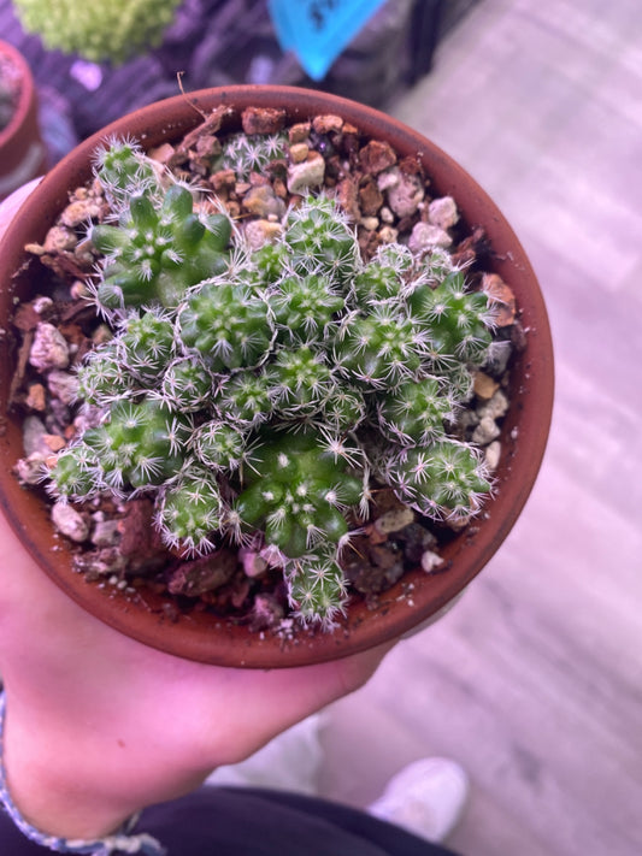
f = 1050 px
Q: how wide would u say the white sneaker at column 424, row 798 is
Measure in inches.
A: About 3.9 inches
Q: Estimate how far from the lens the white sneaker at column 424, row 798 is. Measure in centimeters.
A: About 125.6 centimeters
